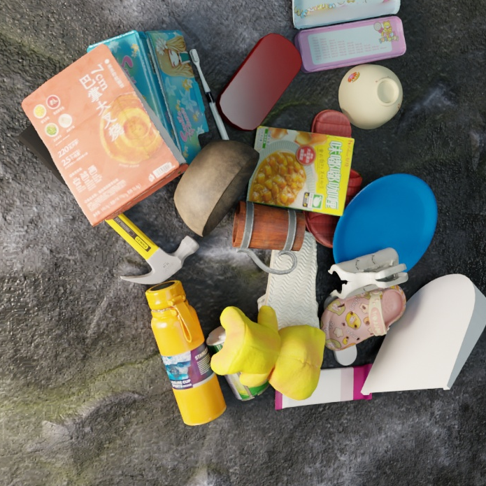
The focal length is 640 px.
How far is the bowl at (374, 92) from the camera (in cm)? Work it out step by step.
Edges: (370, 64), (370, 129)
Real size parallel to the image plane ~ 11.7 cm
Size in the image = 129 - 64 = 65 px
Distance from the camera = focal length * real size / size in the image = 640 * 11.7 / 65 = 115.2 cm
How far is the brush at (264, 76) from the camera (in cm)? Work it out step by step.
Edges: (289, 40), (229, 123)
Real size parallel to the image plane ~ 17.3 cm
Size in the image = sqrt((289 - 229)**2 + (123 - 40)**2) = 102 px
Distance from the camera = focal length * real size / size in the image = 640 * 17.3 / 102 = 108.5 cm
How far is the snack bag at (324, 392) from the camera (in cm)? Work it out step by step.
Edges: (275, 392), (364, 382)
Real size parallel to the image plane ~ 16.5 cm
Size in the image = sqrt((364 - 275)**2 + (392 - 382)**2) = 90 px
Distance from the camera = focal length * real size / size in the image = 640 * 16.5 / 90 = 117.3 cm
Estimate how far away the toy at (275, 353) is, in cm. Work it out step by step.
Edges: (220, 322), (324, 350)
Real size parallel to the image plane ~ 17.5 cm
Size in the image = sqrt((324 - 220)**2 + (350 - 322)**2) = 108 px
Distance from the camera = focal length * real size / size in the image = 640 * 17.5 / 108 = 103.7 cm
